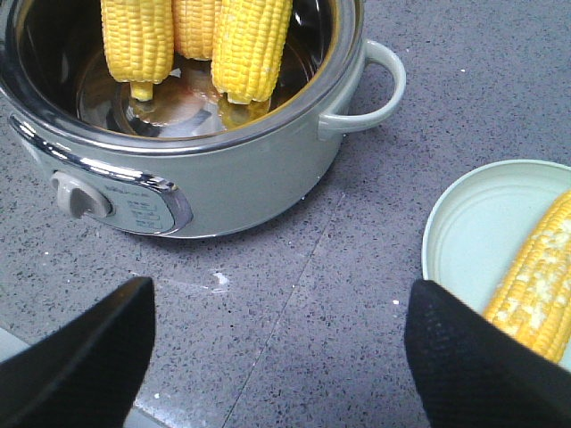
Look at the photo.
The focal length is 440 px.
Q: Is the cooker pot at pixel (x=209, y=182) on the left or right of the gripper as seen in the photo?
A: left
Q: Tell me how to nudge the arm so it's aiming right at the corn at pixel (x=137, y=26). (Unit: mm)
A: 101 millimeters to the left, 73 millimeters up
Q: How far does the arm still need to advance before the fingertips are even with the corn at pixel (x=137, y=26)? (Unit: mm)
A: 228 millimeters
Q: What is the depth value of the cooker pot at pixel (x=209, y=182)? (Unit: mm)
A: 261 millimeters
